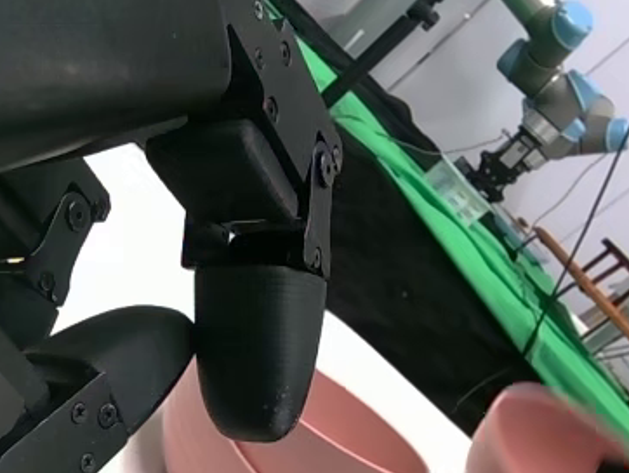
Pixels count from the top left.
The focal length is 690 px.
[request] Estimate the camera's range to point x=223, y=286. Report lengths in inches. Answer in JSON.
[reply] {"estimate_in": 5.1}
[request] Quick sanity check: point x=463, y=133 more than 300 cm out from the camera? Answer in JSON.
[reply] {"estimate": false}
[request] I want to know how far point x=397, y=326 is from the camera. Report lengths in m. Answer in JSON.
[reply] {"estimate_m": 1.026}
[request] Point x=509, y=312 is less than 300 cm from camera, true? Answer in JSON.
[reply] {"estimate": true}
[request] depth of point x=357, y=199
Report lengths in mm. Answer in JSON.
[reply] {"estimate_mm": 969}
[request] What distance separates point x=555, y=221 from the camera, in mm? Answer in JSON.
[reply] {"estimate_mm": 2156}
